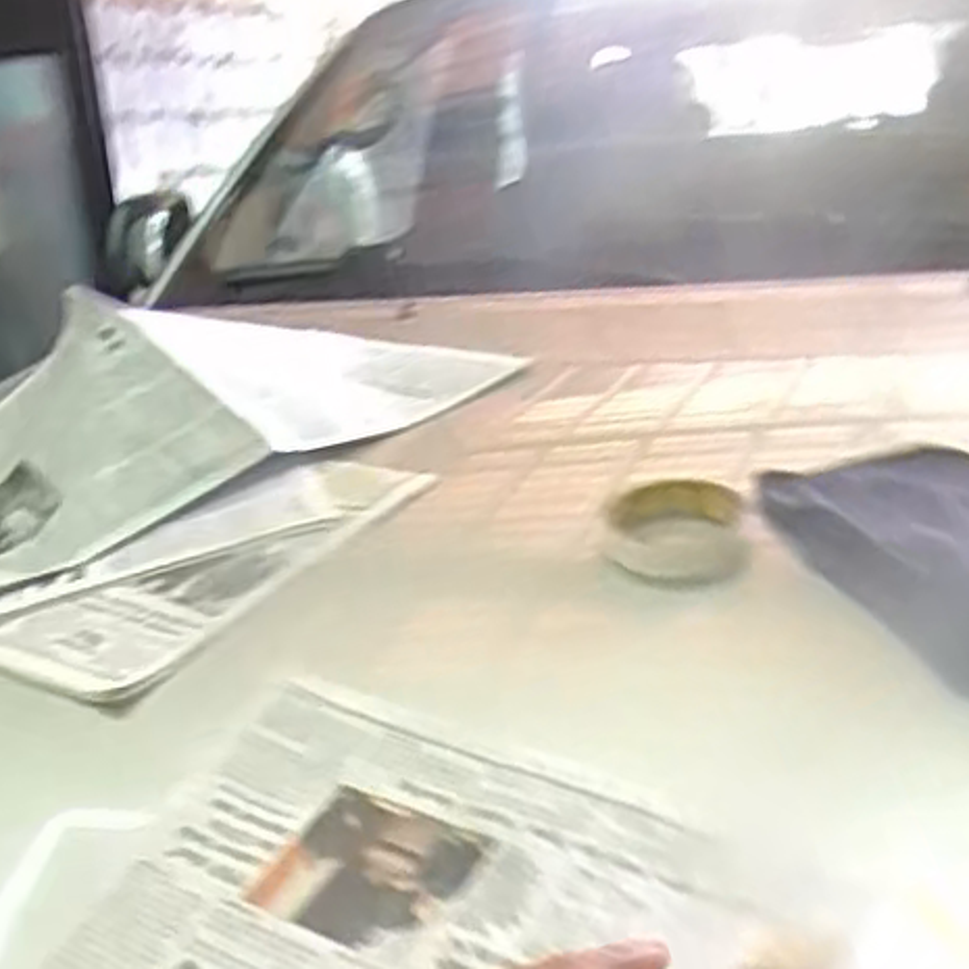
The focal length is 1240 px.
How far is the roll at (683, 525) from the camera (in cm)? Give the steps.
Edge pixels: (603, 539), (745, 539)
Physical size ≈ 8.1 cm
Apparent size = 745 - 603 = 142 px
Distance from the camera = focal length * physical size / apparent size = 1240 * 8.1 / 142 = 70.7 cm
